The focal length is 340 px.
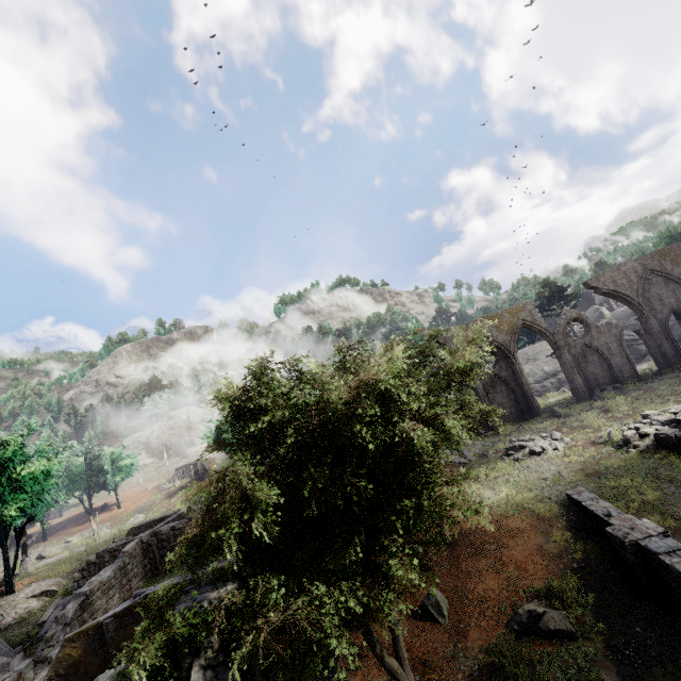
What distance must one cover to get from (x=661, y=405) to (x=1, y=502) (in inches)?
1778

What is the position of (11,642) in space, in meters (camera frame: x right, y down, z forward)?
(-16.90, 15.48, 17.47)

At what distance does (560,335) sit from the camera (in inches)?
1192

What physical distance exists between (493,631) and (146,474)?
81.0 meters

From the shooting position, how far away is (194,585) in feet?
25.2

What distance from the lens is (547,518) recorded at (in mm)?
15117

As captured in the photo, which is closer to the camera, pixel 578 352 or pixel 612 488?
pixel 612 488

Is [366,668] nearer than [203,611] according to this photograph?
No

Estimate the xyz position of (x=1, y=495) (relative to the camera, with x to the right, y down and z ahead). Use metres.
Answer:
(-23.89, 10.91, 24.00)

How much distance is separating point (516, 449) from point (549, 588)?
477 inches

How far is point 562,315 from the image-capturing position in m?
30.6

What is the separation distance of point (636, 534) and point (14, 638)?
2856 centimetres

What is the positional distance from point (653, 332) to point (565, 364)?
25.8 ft

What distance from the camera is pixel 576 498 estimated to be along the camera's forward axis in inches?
589

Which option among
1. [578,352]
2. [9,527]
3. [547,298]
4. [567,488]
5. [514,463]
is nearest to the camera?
[567,488]

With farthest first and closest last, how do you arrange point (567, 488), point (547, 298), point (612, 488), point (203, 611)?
point (547, 298) > point (567, 488) > point (612, 488) > point (203, 611)

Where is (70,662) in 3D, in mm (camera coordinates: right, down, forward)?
(-9024, 10768, 11391)

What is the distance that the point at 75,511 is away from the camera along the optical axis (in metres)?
61.9

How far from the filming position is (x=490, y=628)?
1082cm

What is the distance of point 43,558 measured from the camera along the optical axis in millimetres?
36906

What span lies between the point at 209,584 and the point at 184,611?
0.83 m

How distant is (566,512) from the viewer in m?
15.1
